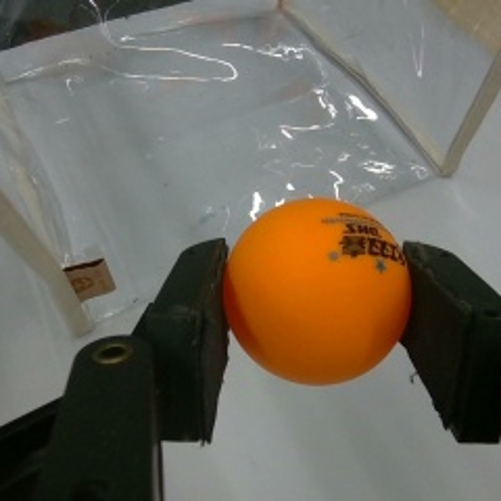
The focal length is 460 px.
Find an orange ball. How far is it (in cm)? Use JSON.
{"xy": [316, 284], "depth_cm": 7.7}
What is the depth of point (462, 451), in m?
0.217
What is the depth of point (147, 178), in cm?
28.7
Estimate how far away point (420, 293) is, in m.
0.085
